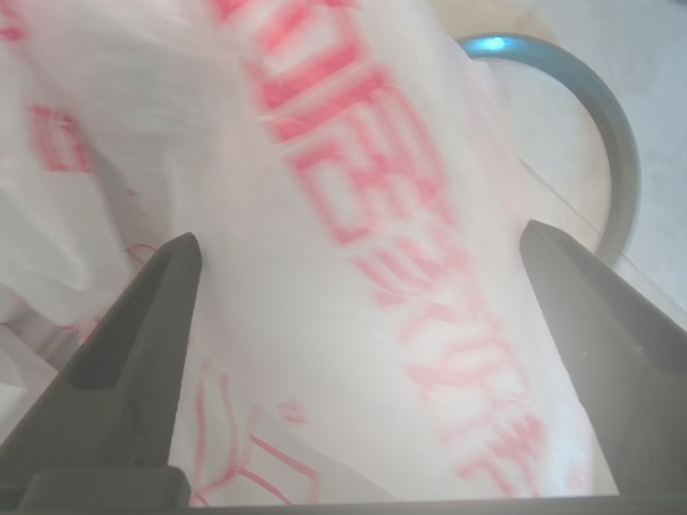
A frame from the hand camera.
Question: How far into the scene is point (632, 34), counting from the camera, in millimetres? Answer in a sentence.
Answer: It's about 459 mm away.

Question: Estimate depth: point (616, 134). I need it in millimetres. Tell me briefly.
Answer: About 450 mm.

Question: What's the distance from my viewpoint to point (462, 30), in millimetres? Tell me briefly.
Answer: Roughly 421 mm.

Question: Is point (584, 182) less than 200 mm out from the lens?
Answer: No

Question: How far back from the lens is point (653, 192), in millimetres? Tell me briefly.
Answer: Depth: 466 mm.

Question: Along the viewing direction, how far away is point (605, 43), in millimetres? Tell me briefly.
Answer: Approximately 453 mm.

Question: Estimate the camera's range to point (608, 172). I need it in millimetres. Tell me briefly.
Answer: 451 mm from the camera.

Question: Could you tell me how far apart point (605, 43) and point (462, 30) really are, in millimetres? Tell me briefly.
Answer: About 147 mm apart.

